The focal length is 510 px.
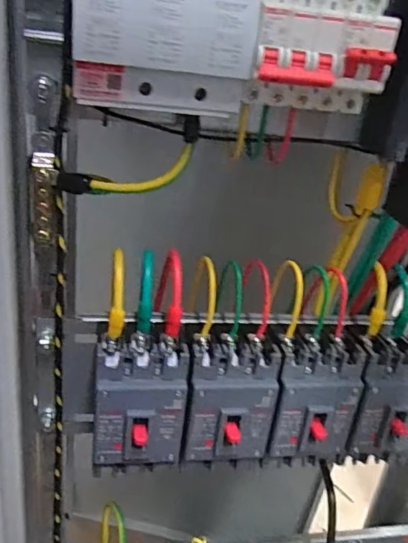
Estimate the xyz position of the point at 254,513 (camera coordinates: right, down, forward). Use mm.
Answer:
(101, 482, 1003)

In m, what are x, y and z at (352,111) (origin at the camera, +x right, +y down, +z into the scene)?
(0.105, -0.114, 0.369)

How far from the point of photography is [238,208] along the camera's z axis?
711 millimetres

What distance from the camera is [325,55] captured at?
324 millimetres

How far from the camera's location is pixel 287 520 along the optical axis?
0.967 meters

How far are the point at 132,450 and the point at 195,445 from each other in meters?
0.055

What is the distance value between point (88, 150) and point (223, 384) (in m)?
0.404

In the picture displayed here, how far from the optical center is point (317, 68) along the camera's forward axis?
32.4cm

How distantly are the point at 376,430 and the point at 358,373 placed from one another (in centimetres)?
6.6

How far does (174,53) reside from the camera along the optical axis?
309 mm

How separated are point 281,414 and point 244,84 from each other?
27.4 centimetres

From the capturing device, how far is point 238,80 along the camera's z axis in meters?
0.334

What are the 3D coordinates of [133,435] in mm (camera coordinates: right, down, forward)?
(-58, 136, 415)

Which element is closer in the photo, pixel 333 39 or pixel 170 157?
pixel 333 39

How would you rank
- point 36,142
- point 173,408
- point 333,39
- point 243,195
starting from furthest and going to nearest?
point 243,195 → point 173,408 → point 36,142 → point 333,39

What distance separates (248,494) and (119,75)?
2.968 feet

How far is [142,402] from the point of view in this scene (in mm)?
410

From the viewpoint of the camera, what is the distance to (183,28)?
0.305 metres

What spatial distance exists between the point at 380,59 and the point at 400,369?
270 mm

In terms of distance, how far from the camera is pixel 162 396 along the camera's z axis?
0.412 metres

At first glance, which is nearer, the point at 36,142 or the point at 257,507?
the point at 36,142

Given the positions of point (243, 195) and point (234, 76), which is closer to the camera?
point (234, 76)

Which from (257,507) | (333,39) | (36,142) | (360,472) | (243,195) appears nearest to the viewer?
(333,39)
